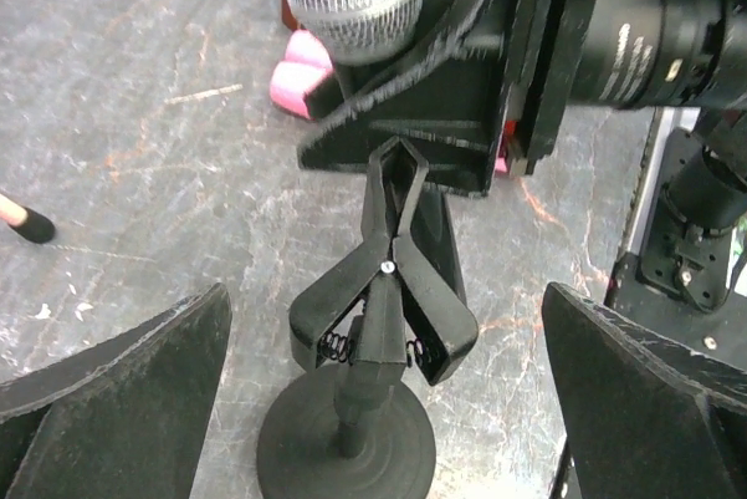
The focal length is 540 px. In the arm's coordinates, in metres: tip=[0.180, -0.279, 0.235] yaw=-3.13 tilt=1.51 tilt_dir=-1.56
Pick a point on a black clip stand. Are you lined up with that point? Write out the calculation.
Black clip stand: pixel (347, 446)
Where the gripper would land if lowered straight down: (386, 296)
Offset right in the picture: about -0.004 m
Offset up in the picture: about 0.009 m, after correcting for the viewing angle (in raw pixels, the point is below the landing spot)
Picture right, in the arm's axes = (cos(yaw), sin(yaw)) = (cos(-3.13), sin(-3.13)) = (-1.000, -0.012)
Picture up, in the arm's axes = (-sin(yaw), cos(yaw)) = (0.012, -1.000)
Move = offset right * picture right + offset up * picture up = -0.004 * (-1.000, -0.012) + 0.009 * (0.012, -1.000) = (0.004, -0.009) m
Goal = tip + move = (0.180, -0.279) + (0.004, -0.009) = (0.184, -0.288) m
Length of the move = sqrt(0.004^2 + (-0.009)^2) = 0.010 m
Lined up (within 0.02 m)? 0.010 < 0.02, so yes
